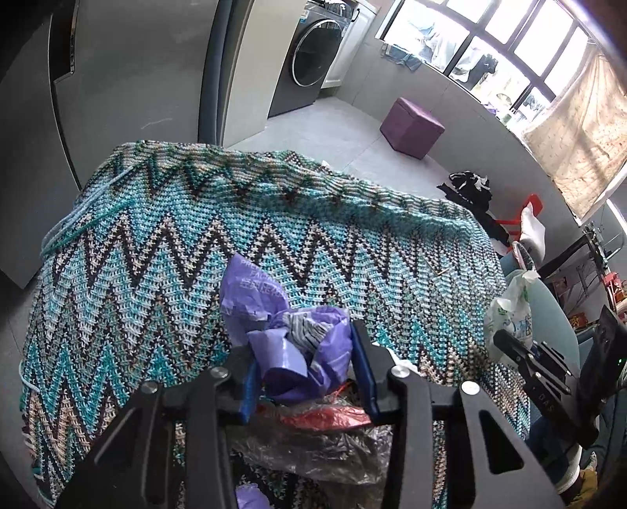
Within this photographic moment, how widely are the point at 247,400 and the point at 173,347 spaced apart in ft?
0.316

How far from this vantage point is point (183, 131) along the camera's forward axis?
0.714 metres

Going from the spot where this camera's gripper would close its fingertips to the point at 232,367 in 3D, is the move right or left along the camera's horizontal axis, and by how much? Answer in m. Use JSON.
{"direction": "left", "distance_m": 0.029}

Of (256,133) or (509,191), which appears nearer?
(256,133)

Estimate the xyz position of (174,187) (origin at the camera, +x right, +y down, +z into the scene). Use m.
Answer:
(-0.129, -0.073, 0.194)

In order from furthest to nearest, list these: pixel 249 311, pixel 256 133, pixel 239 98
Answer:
pixel 256 133, pixel 239 98, pixel 249 311

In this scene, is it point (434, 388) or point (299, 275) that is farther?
point (299, 275)

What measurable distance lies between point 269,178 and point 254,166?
0.023 meters

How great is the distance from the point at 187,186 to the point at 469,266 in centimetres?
36.3

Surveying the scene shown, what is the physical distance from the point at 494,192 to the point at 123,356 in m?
2.342

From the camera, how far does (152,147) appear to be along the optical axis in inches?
7.92

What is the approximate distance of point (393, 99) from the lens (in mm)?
1539

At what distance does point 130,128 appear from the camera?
1.612 ft

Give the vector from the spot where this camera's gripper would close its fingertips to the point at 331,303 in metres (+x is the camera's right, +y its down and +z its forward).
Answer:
(0.017, -0.003, 0.061)

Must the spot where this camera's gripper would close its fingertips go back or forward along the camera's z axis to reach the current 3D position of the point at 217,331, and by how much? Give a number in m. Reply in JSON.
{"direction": "forward", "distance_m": 0.021}

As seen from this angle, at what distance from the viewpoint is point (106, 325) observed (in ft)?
0.395

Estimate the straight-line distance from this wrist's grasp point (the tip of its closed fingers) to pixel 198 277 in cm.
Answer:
9.2

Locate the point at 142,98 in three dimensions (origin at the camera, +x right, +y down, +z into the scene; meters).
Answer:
(-0.493, -0.489, 0.448)

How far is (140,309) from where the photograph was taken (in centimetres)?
13.7

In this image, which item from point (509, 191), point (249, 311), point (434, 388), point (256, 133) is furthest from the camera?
point (509, 191)

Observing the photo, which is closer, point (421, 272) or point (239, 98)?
point (421, 272)

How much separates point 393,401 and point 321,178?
23.1cm

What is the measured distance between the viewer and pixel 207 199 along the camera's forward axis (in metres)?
0.200

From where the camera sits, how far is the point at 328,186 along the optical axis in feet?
0.826

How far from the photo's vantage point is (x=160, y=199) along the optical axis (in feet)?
0.602

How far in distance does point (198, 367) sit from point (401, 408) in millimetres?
127

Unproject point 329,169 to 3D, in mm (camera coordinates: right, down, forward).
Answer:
(25, -118, 284)
